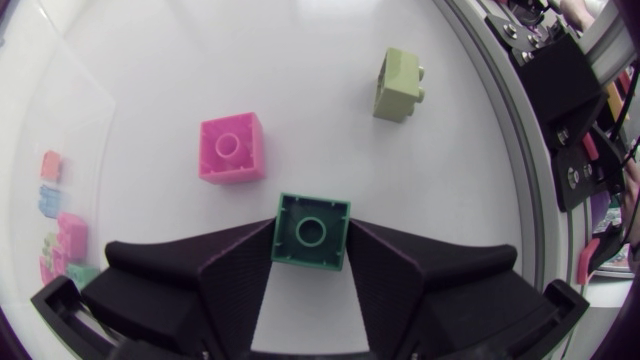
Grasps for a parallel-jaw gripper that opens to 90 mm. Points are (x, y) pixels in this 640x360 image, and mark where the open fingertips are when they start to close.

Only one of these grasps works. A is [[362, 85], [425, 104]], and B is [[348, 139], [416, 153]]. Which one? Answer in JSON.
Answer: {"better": "A", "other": "misses"}

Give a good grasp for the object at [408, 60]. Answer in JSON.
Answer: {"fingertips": [[358, 86], [428, 104]]}

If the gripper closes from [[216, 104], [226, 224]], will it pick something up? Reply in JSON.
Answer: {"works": true}

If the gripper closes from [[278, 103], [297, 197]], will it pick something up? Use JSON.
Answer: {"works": false, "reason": "slips"}

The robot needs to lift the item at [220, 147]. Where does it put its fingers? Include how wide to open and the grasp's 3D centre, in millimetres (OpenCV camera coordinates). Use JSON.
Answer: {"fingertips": [[196, 161], [283, 148]], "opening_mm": 54, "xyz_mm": [-42, -4, 123]}

